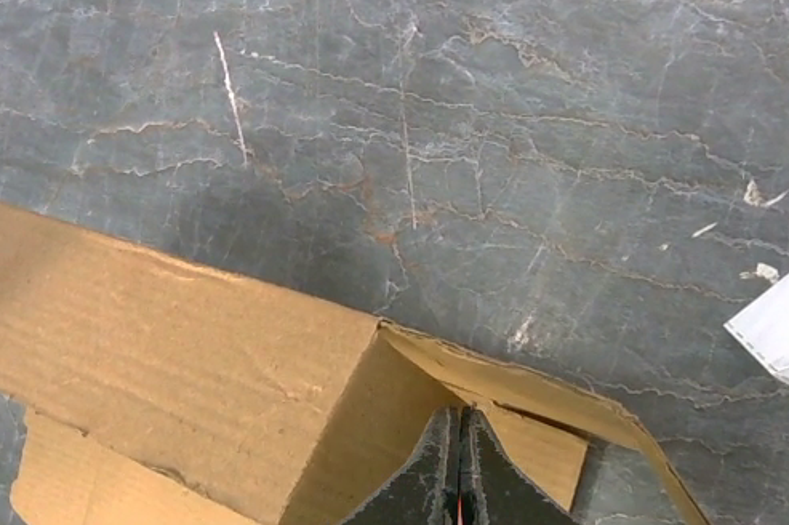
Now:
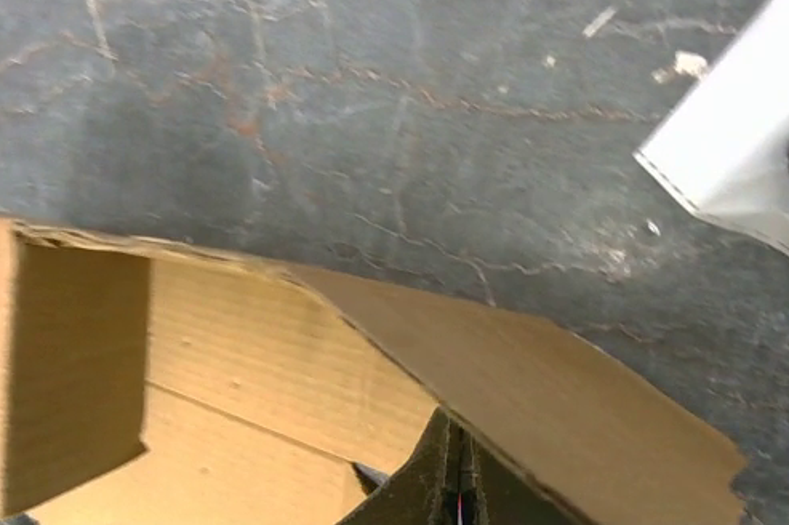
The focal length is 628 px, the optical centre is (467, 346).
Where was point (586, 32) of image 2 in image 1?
[693, 234]
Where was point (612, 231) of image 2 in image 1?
[699, 372]
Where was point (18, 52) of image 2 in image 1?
[136, 122]
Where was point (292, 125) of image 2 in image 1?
[431, 245]
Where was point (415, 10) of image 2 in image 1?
[558, 186]
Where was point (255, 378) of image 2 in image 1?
hidden
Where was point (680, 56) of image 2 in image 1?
[760, 265]
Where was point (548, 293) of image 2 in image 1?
[645, 409]
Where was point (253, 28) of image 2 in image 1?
[404, 163]
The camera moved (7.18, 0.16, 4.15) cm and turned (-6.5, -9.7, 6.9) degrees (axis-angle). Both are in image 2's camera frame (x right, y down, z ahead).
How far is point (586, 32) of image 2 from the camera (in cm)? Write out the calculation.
Match in image 1: (693, 234)
Lens distortion: small
With the camera's turn undone = (693, 234) rotated by (6.5, 9.7, -6.9) degrees = (810, 110)
Shift in x = 810 − 586 = 224 px
Pixels from centre = 810 − 467 = 343 px
Depth = (focal length × move right − pixels from centre × move ahead) / shift = (628 × 7.18 − 343 × 4.15) / 224 = (4509.04 − 1423.45) / 224 = 3085.59 / 224 = 13.8 cm
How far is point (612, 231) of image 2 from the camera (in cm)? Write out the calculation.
Match in image 1: (699, 372)
Lens distortion: small
With the camera's turn undone = (699, 372) rotated by (6.5, 9.7, -6.9) degrees = (828, 262)
Shift in x = 828 − 612 = 216 px
Pixels from centre = 828 − 467 = 361 px
Depth = (focal length × move right − pixels from centre × move ahead) / shift = (628 × 7.18 − 361 × 4.15) / 216 = (4509.04 − 1498.15) / 216 = 3010.89 / 216 = 13.9 cm
